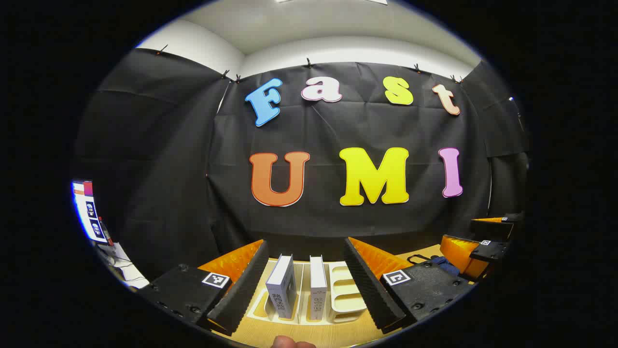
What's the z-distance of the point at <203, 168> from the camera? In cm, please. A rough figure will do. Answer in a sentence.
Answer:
The picture puts the point at <203, 168> at a depth of 66 cm.
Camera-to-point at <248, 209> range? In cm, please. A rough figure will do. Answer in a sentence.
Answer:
The z-distance from the camera to the point at <248, 209> is 67 cm.
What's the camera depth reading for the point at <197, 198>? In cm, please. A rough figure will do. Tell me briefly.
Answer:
The point at <197, 198> sits 61 cm from the camera.
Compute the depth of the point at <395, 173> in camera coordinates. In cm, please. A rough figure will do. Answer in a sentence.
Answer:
Measured from the camera, the point at <395, 173> is 60 cm away.
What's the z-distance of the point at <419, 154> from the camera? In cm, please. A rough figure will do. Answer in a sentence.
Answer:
The estimated depth of the point at <419, 154> from the camera is 59 cm.
